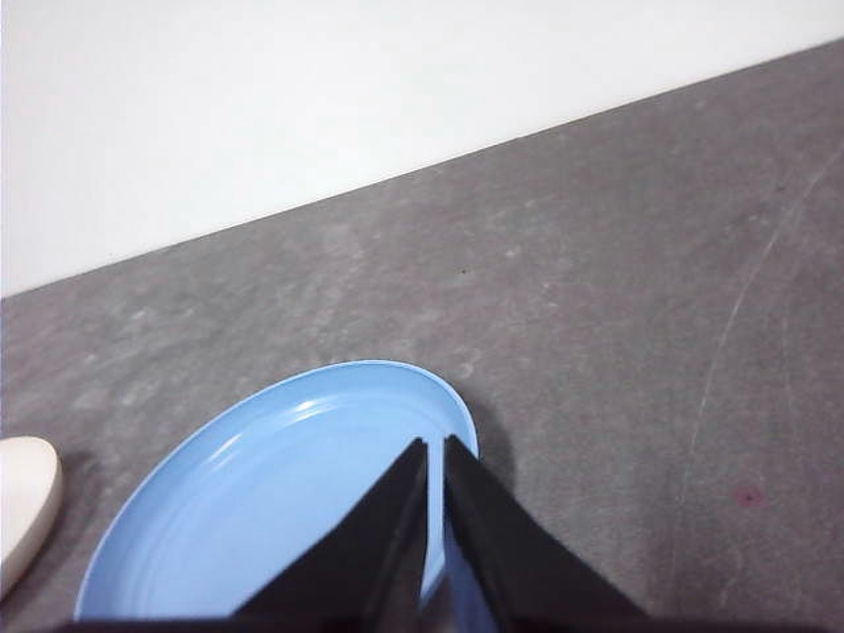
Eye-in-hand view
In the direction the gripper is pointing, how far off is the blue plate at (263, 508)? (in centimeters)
Roughly 15.1 cm ahead of the tips.
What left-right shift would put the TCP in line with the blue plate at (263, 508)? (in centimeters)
Approximately 8.9 cm left.
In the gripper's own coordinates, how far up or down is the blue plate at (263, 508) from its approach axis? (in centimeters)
Just 13.6 cm down.
